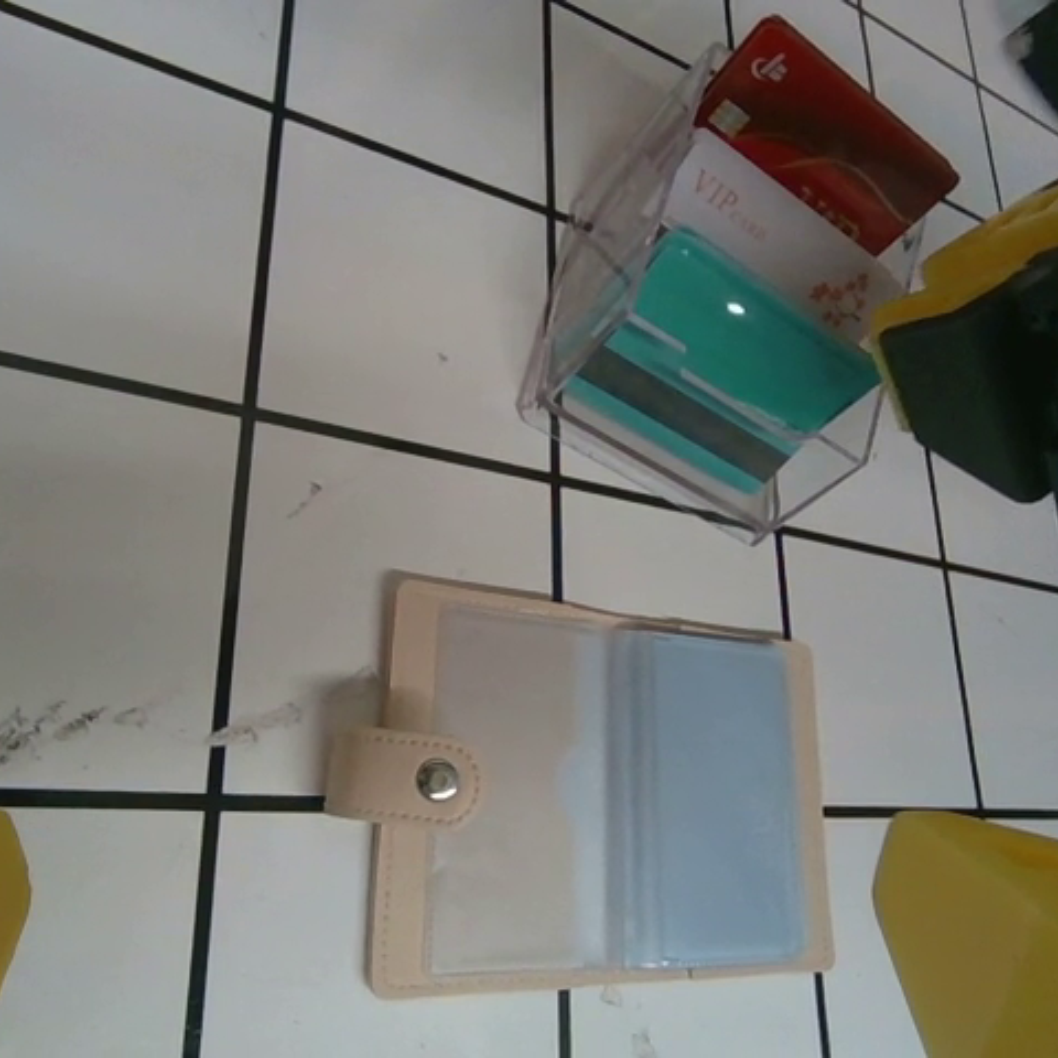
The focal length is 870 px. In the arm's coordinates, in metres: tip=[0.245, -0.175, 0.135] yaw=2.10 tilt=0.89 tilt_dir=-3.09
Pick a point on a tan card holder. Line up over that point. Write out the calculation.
Tan card holder: at (598, 805)
Going straight down, the gripper lands at: (174, 827)
Offset right in the picture ≈ 0.115 m
Offset up in the picture ≈ 0.005 m
Picture right, in the arm's axes = (cos(yaw), sin(yaw)) = (cos(2.10), sin(2.10)) = (-0.505, 0.863)
Picture up, in the arm's axes = (-sin(yaw), cos(yaw)) = (-0.863, -0.505)
Move = offset right * picture right + offset up * picture up = 0.115 * (-0.505, 0.863) + 0.005 * (-0.863, -0.505) = (-0.062, 0.097) m
New position = tip + move = (0.245, -0.175) + (-0.062, 0.097) = (0.183, -0.078) m
Distance to move = sqrt((-0.062)^2 + 0.097^2) = 0.115 m
Already lined up (within 0.02 m)? 0.115 >= 0.02, so no
